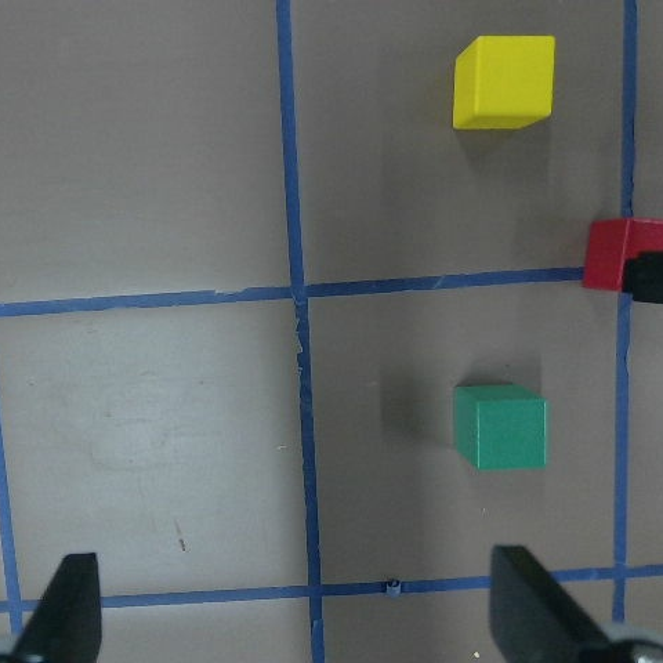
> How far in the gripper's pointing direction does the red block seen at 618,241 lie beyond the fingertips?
0.28 m.
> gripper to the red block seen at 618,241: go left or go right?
Right.
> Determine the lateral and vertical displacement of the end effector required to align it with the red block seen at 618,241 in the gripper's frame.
Right: 0.24 m; up: 0.09 m.
